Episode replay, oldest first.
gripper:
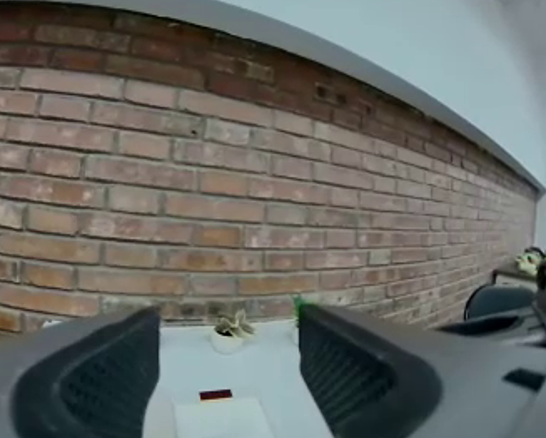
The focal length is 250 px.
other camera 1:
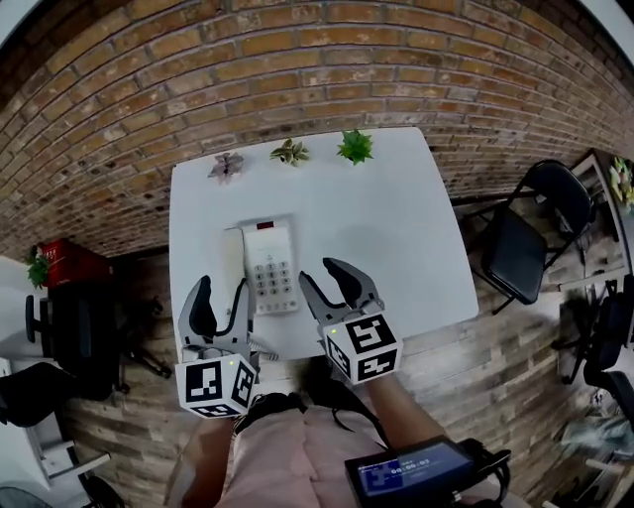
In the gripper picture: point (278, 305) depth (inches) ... 25
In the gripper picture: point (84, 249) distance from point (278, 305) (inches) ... 18
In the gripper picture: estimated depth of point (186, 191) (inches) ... 20
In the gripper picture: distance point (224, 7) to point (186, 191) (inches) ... 15
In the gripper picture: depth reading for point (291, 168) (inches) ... 24
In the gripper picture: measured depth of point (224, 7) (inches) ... 15
